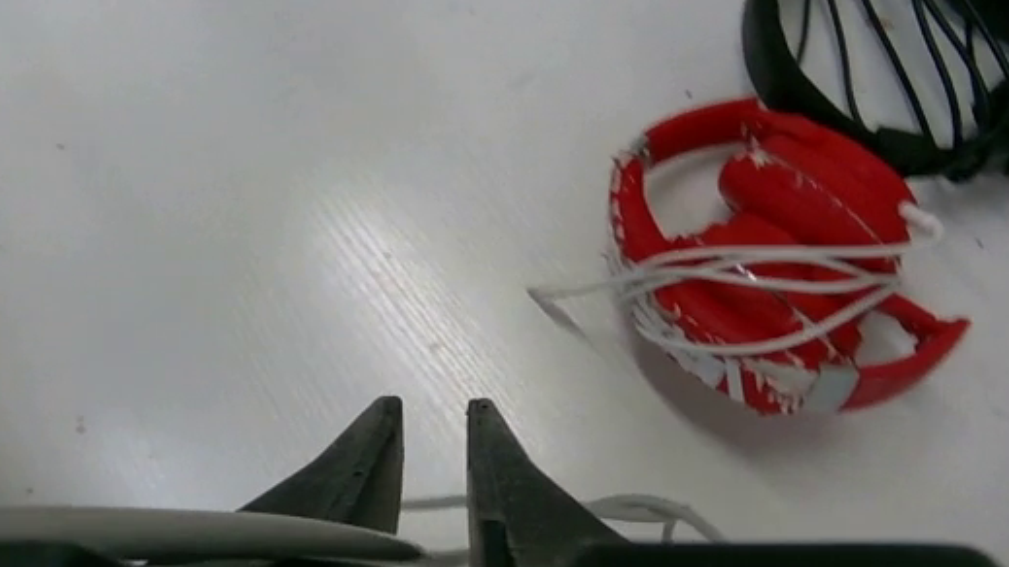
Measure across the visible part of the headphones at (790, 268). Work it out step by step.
Real span ≈ 14.9 cm
Endpoints: (610, 182), (952, 346)
Span in pixels = √((952 − 610)² + (346 − 182)²) = 379 px
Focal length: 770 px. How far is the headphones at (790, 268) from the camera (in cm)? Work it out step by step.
Depth = focal length × real span ÷ span in pixels = 770 × 14.9 ÷ 379 = 30.3 cm
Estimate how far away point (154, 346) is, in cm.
39.6
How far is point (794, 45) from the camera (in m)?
0.40
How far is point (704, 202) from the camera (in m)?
0.38
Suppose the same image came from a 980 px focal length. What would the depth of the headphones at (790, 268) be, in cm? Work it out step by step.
Depth = focal length × real span ÷ span in pixels = 980 × 14.9 ÷ 379 = 38.5 cm
